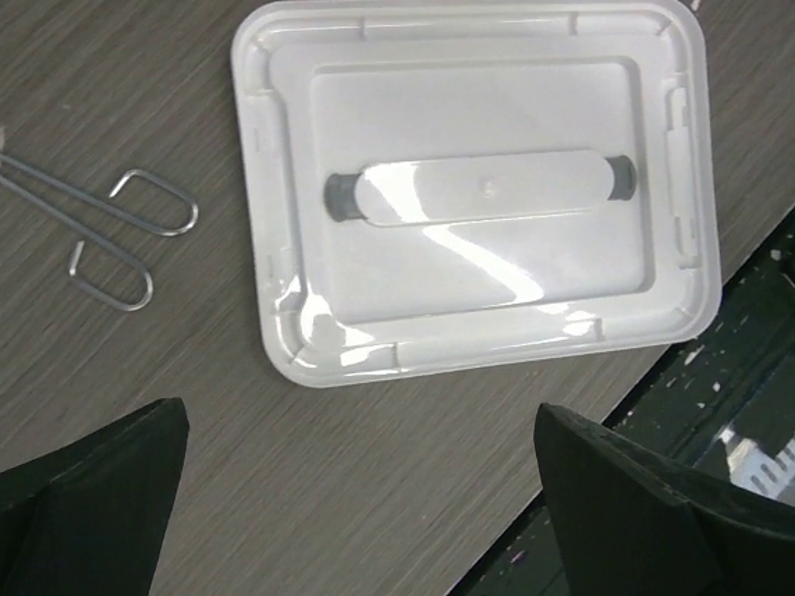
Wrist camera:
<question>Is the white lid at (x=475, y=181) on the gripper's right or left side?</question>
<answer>For the white lid at (x=475, y=181), it's right.</answer>
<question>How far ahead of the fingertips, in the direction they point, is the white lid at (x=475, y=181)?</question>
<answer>Around 23.0 cm to go.</answer>
